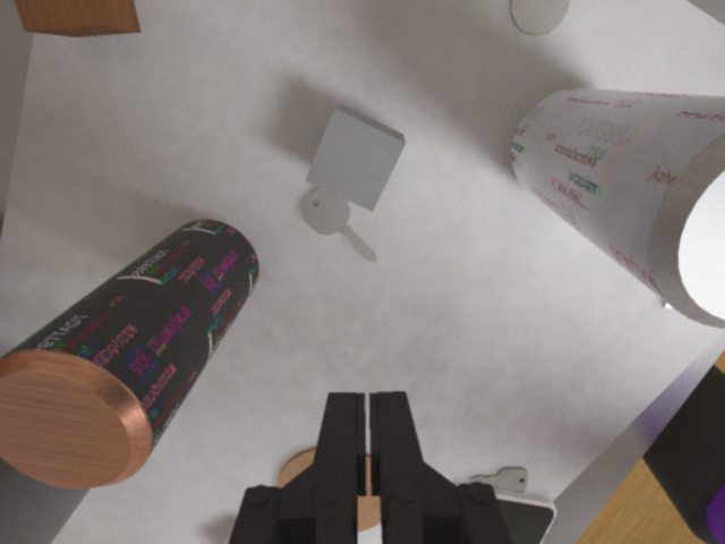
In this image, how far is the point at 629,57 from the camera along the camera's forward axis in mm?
202

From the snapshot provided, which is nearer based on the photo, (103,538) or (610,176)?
(610,176)

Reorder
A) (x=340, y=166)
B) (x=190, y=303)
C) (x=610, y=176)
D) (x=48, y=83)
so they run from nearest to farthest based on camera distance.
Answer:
(x=610, y=176)
(x=190, y=303)
(x=340, y=166)
(x=48, y=83)

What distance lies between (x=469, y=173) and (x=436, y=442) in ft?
0.59

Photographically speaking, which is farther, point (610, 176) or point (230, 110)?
point (230, 110)

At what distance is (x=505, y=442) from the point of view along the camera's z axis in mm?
297

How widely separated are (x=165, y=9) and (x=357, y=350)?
203 mm

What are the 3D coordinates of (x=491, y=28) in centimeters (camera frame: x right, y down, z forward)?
(5.8, -11.0, 20.0)

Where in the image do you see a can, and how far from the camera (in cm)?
(122,359), 13.3 cm

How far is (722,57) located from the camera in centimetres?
20.0

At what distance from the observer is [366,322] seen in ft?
0.87

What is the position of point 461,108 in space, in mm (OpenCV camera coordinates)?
(48, -79, 214)

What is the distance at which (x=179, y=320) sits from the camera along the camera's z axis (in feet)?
0.53

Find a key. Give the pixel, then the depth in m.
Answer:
[333,220], 0.237 m

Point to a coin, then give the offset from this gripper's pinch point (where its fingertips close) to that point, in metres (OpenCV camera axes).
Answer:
[538,15], offset (0.076, -0.154, 0.068)

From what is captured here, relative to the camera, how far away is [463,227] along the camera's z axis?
9.37 inches

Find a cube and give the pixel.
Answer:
[356,156]

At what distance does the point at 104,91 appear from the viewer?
219 mm

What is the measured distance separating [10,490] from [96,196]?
14.9cm

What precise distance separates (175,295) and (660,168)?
0.16 m

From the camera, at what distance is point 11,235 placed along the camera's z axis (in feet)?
0.83
